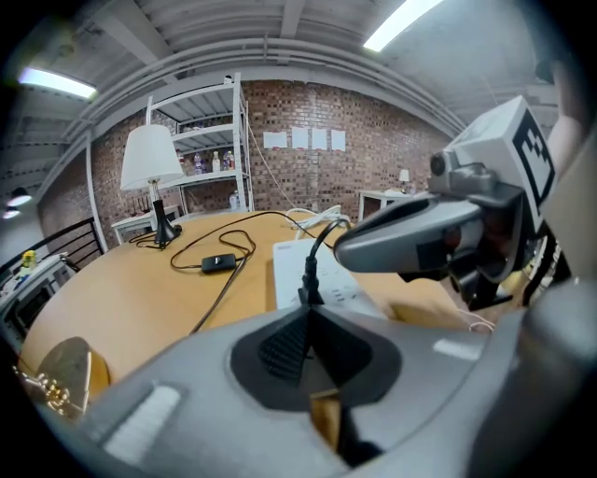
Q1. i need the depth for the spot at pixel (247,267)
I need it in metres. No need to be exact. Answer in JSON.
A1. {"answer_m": 0.22}

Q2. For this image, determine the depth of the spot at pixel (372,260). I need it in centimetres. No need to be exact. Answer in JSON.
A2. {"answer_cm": 8}

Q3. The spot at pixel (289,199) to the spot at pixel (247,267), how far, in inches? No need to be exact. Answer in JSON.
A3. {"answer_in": 64}

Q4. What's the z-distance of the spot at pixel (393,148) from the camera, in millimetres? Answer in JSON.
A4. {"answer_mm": 1776}

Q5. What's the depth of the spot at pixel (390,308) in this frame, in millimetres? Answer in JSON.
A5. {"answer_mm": 135}

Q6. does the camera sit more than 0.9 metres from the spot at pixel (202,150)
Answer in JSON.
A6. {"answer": true}

